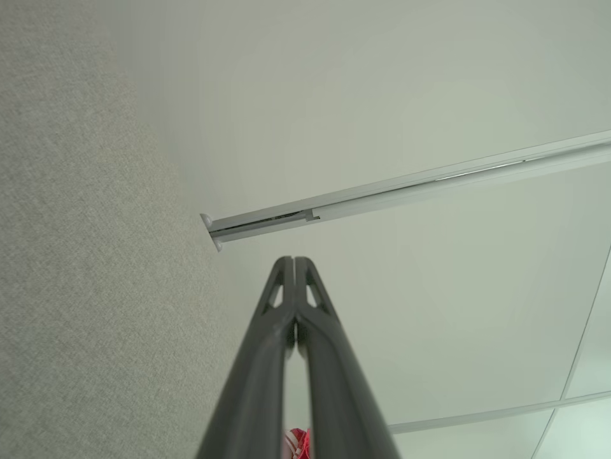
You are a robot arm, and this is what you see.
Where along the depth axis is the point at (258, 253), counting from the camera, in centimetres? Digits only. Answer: 81.4
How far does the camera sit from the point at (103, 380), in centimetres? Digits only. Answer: 18.1
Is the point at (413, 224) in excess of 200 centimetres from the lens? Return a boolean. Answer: false
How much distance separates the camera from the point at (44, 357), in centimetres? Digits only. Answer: 15.1
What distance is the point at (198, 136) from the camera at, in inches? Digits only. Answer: 26.1
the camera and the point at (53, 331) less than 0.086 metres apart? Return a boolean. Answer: false
